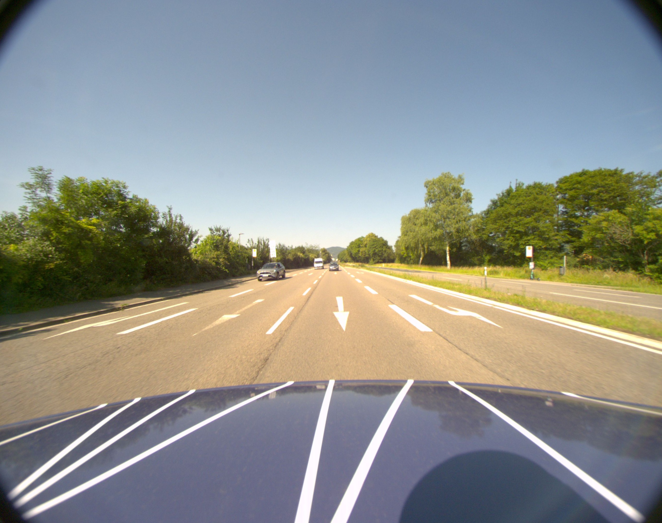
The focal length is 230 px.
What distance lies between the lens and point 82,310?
351 inches

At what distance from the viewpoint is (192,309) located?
9292mm

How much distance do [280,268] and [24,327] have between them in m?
16.1

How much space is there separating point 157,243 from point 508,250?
5159cm

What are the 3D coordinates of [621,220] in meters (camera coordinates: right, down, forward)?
(27.77, -4.24, 22.35)

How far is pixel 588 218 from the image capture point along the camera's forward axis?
27.1 m

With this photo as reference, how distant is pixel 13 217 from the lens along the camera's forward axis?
404 inches

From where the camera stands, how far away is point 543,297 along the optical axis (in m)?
11.1

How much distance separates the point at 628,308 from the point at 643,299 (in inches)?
213

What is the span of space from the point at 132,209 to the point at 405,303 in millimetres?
15994

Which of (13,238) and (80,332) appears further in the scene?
(13,238)

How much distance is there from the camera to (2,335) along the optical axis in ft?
19.7

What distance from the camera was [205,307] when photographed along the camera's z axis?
379 inches

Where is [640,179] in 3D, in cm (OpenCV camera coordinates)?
(3186, -874, 2404)

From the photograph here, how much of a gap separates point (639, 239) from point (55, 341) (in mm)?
36892

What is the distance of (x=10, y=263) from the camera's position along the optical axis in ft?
25.8

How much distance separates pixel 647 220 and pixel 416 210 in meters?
36.6

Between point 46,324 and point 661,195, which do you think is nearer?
point 46,324

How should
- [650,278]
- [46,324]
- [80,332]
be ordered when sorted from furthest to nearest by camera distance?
1. [650,278]
2. [46,324]
3. [80,332]

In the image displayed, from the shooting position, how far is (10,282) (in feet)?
25.5

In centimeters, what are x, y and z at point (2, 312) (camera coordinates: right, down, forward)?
(-1066, 158, 752)

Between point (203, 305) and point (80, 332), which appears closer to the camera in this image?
point (80, 332)

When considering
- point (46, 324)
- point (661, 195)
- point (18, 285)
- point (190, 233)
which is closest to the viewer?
point (46, 324)
